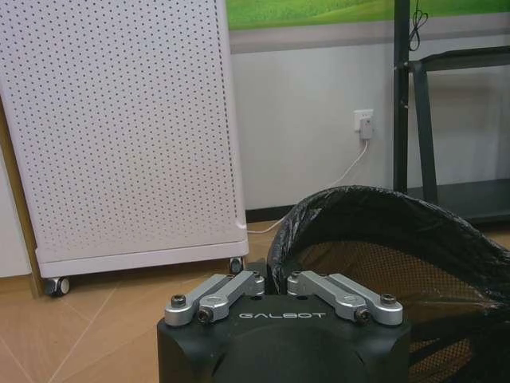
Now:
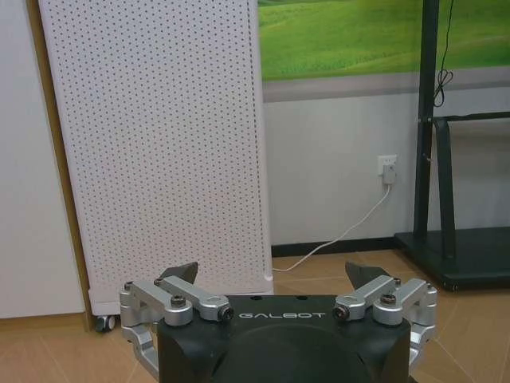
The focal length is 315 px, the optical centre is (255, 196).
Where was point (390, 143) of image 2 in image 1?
[366, 96]
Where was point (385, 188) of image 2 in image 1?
[362, 144]
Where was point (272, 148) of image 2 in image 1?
[243, 103]
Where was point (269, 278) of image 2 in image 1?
[243, 226]
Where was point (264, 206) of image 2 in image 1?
[232, 143]
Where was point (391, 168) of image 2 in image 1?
[368, 122]
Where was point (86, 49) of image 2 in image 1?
out of view
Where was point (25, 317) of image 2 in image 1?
out of view
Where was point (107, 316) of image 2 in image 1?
[59, 278]
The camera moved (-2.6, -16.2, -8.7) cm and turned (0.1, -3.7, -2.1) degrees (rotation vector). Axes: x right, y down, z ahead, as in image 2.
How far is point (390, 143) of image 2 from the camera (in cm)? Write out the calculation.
In image 1: (366, 96)
Lens distortion: small
Corrected for the turn = (366, 96) rotated by (-0.1, 3.7, 2.1) degrees = (393, 99)
Parallax in y = 99 - 143 = -44 px
Pixels from centre = 99 - 196 = -97 px
Depth = (focal length · move down - pixels from centre · move ahead) / parallax = (315 · (-16.2) - (-97) · (-8.7)) / (-44) = (-5103 - 843.9) / (-44) = -5946.9 / (-44) = 135.2 cm
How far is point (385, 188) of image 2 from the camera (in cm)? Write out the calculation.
In image 1: (362, 144)
Lens distortion: small
Corrected for the turn = (362, 144) rotated by (-0.1, 3.7, 2.1) degrees = (387, 148)
Parallax in y = 148 - 188 = -40 px
Pixels from centre = 148 - 196 = -48 px
Depth = (focal length · move down - pixels from centre · move ahead) / parallax = (315 · (-16.2) - (-48) · (-8.7)) / (-40) = (-5103 - 417.6) / (-40) = -5520.6 / (-40) = 138.0 cm
